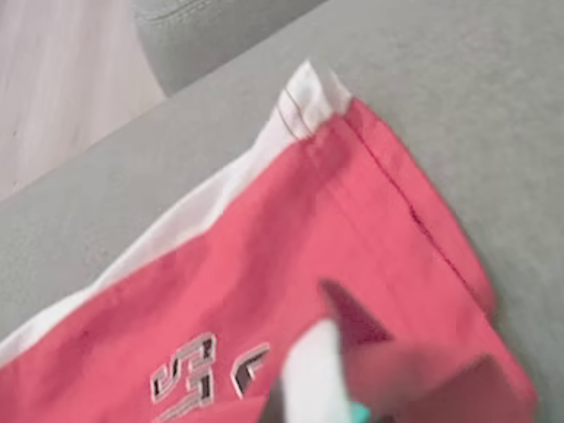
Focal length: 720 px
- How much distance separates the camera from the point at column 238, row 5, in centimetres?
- The depth of the point at column 238, row 5 is 46.4cm.
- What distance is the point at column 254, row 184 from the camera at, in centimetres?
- The camera is separated from the point at column 254, row 184 by 24.3cm.
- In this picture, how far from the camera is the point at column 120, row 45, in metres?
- Relative to the camera, the point at column 120, row 45 sits at a depth of 1.321m.
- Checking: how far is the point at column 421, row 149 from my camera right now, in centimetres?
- The point at column 421, row 149 lies at roughly 22.2cm from the camera.
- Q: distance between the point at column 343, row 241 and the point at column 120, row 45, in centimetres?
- Taking depth into account, the point at column 343, row 241 and the point at column 120, row 45 are 118.3cm apart.
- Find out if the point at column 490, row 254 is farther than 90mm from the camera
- yes
